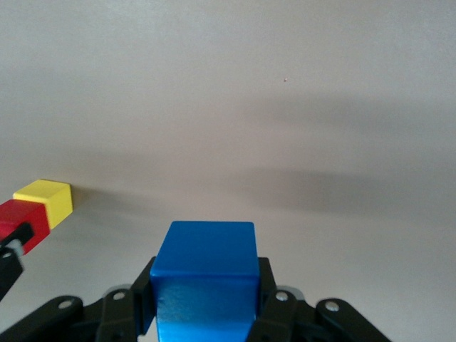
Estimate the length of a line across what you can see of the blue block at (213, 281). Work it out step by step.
Actual size ~ 4.9 cm
Edge pixels: (151, 281), (258, 281)
Apparent size = 258 - 151 = 107 px
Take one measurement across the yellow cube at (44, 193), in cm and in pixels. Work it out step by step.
Actual size ~ 6.6 cm
Edge pixels: (31, 183), (69, 213)
Apparent size = sqrt((69 - 31)**2 + (213 - 183)**2) = 48 px
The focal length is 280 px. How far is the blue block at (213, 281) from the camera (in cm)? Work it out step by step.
Depth = focal length * actual size / apparent size = 280 * 4.9 / 107 = 12.8 cm
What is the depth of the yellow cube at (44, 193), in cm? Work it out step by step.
Depth = focal length * actual size / apparent size = 280 * 6.6 / 48 = 38.5 cm
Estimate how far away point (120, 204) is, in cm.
41.5
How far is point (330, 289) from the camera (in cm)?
44.4
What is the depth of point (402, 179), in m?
0.360
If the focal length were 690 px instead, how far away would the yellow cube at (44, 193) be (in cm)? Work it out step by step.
Depth = focal length * actual size / apparent size = 690 * 6.6 / 48 = 94.9 cm
